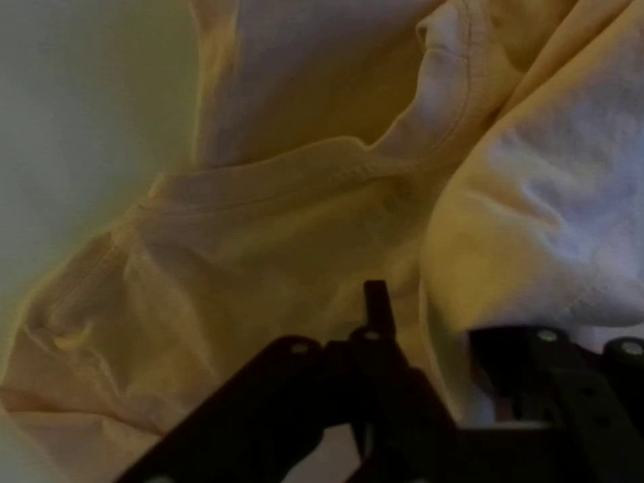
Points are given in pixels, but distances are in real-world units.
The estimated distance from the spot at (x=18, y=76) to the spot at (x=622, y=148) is 218mm.
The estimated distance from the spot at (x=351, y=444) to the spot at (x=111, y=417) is 120mm.
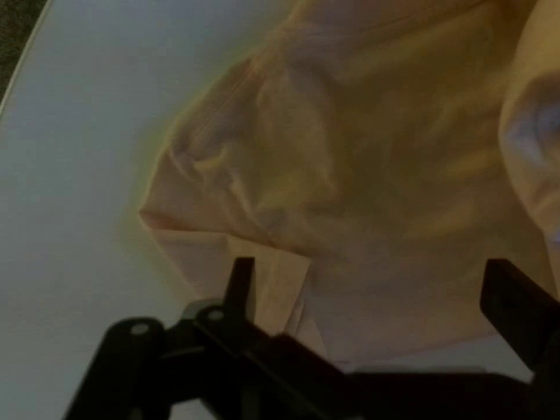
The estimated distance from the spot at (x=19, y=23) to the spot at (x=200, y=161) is 794mm.
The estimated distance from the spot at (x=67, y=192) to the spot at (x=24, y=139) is 35mm.
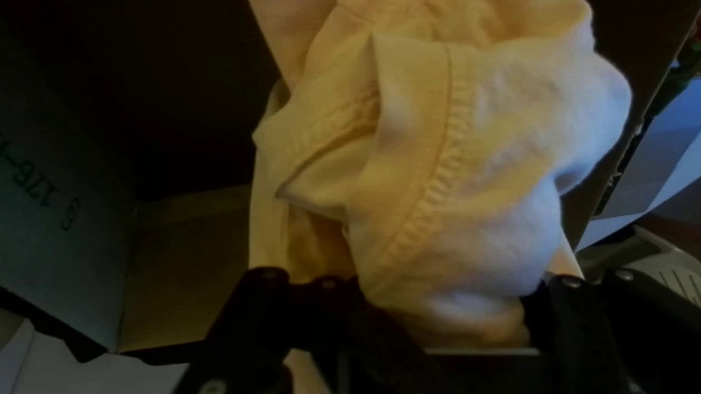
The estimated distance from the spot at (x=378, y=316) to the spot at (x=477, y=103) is 56mm.
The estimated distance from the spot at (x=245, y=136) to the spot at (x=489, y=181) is 481mm.
